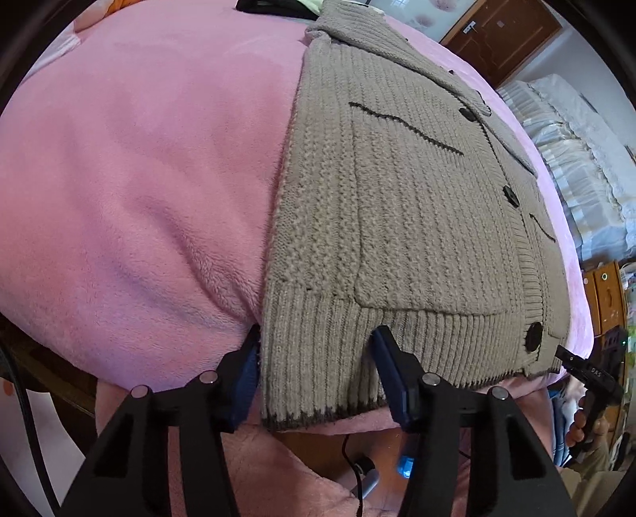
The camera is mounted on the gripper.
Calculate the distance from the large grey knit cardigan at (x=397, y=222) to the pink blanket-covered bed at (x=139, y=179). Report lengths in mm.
about 143 millimetres
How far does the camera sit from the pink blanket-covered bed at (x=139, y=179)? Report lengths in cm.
about 9.4 centimetres
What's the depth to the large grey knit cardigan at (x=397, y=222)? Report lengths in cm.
about 13.2 centimetres
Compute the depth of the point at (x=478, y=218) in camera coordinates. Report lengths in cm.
about 17.1 centimetres
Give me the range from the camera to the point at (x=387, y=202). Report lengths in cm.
about 13.4 centimetres
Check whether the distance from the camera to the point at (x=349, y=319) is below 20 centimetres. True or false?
true
